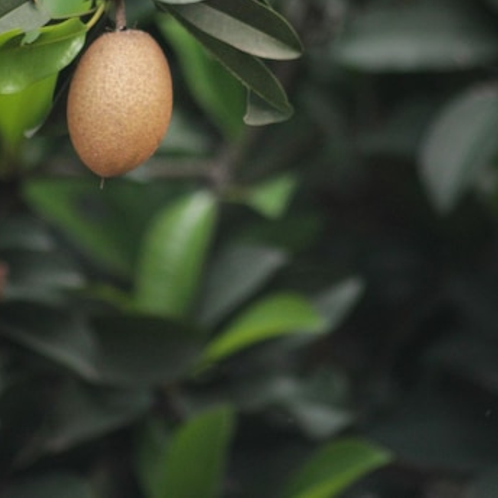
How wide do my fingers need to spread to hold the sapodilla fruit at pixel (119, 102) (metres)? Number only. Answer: 0.051
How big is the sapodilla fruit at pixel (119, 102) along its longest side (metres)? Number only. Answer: 0.074
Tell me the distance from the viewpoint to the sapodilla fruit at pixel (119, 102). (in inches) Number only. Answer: 35.7
